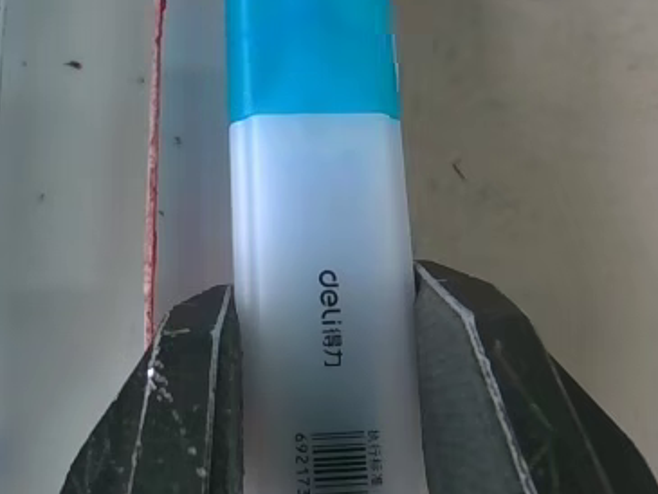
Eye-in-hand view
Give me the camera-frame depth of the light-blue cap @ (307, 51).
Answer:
4.1 inches
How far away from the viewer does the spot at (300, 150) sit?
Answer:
3.9 inches
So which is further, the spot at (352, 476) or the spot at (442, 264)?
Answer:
The spot at (442, 264)
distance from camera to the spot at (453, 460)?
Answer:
3.2 inches
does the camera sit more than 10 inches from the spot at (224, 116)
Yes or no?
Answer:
No
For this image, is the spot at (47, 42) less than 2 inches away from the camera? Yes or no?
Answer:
No
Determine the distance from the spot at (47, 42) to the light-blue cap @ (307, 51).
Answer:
1.7 inches
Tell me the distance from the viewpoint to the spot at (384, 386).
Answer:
3.7 inches
